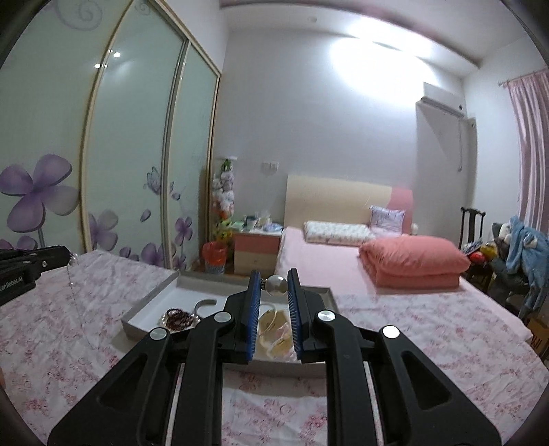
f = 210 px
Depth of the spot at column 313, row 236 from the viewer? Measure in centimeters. Roughly 178.6 centimeters
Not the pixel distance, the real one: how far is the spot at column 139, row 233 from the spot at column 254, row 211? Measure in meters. Roughly 1.287 meters
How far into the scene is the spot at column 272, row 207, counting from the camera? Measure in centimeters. Roughly 226.5 centimeters
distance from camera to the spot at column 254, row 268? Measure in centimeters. Roughly 203.6 centimeters
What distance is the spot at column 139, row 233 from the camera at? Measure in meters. Roughly 1.221 meters
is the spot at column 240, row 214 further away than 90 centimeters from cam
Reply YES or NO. YES
